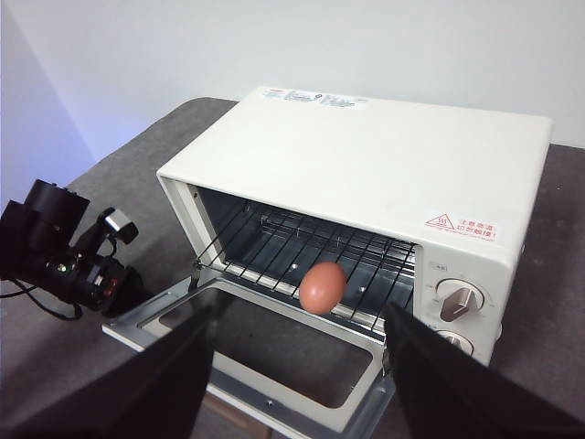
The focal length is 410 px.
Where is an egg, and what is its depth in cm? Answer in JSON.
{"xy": [322, 287], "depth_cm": 42.7}
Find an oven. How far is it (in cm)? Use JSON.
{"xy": [409, 194], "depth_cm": 35.9}
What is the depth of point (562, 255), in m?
0.529
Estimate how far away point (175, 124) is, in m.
0.981
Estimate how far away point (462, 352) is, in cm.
9.0
